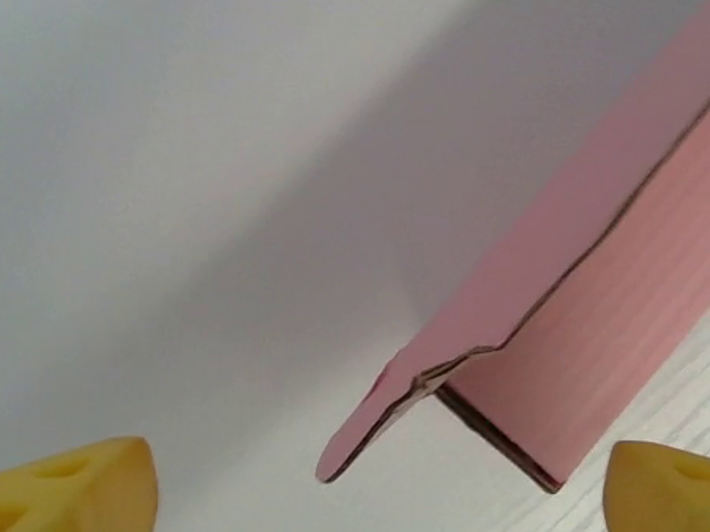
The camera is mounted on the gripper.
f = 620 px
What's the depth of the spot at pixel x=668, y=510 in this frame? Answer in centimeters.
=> 7.5 centimeters, roughly.
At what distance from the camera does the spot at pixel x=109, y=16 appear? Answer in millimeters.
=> Its depth is about 265 millimeters.
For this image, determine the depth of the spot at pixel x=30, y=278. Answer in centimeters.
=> That's 26.0 centimeters.
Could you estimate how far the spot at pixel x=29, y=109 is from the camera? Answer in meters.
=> 0.266 meters.
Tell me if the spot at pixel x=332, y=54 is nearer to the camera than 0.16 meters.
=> no
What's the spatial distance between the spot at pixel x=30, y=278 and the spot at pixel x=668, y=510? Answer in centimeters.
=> I'd say 25.4 centimeters.
